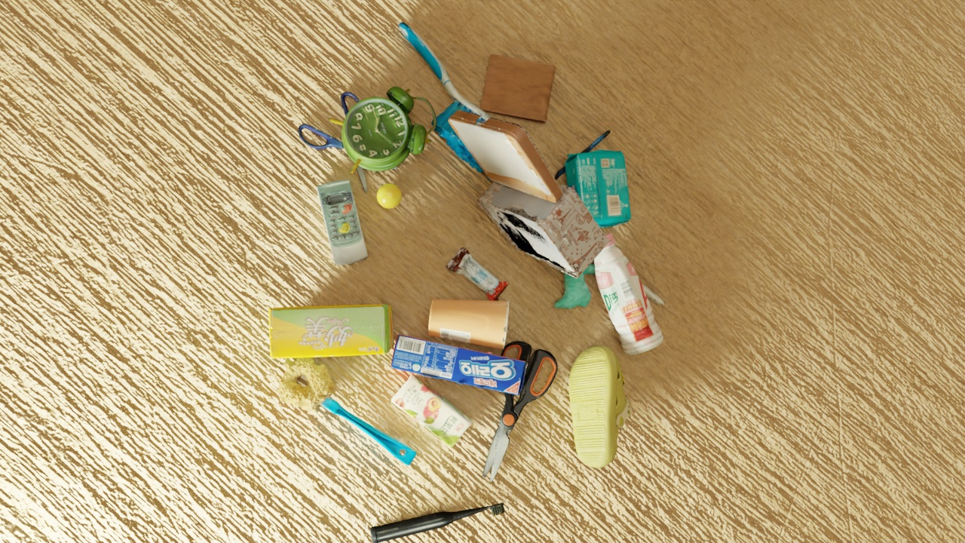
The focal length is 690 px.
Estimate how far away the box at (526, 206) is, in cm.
102.0
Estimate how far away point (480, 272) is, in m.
1.115
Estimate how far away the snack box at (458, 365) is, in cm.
108.7
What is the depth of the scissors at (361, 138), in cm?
113.4
